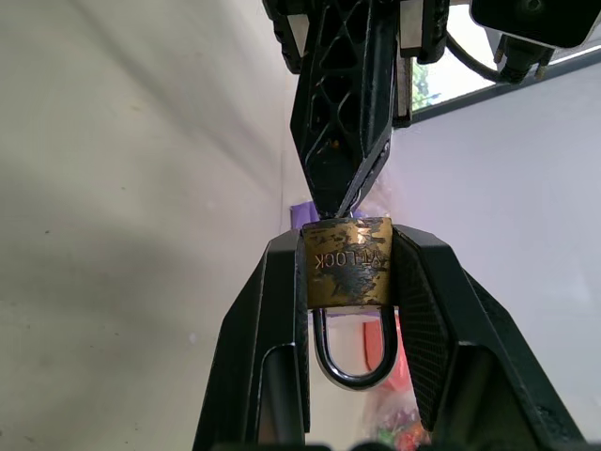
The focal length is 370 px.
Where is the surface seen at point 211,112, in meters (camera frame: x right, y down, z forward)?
(-0.068, -0.091, 0.301)

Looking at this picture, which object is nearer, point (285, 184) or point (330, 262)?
point (330, 262)

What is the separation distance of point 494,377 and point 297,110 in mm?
83

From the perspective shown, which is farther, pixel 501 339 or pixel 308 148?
pixel 308 148

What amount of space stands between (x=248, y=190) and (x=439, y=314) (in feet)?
0.915

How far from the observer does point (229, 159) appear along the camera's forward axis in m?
0.311

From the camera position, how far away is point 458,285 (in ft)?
0.220

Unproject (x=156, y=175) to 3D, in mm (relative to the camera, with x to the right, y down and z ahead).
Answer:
(-84, -30, 224)

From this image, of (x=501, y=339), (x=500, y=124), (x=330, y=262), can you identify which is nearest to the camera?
(x=501, y=339)

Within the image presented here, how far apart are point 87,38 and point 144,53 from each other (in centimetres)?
4.3

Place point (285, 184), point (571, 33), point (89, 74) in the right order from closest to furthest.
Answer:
point (571, 33) < point (89, 74) < point (285, 184)

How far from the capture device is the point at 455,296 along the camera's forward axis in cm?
6.5

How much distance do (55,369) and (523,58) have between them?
0.211m

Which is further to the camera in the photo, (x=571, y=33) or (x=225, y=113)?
(x=225, y=113)

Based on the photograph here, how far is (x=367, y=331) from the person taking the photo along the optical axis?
0.466m

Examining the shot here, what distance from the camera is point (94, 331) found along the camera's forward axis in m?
0.163

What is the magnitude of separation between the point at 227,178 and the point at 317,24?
0.661 feet

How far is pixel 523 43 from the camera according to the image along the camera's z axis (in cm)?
12.5

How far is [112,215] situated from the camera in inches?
7.37

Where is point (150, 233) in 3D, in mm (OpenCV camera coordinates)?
(-81, 5, 208)

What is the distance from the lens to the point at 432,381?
66 millimetres

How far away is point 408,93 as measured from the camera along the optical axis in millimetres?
139
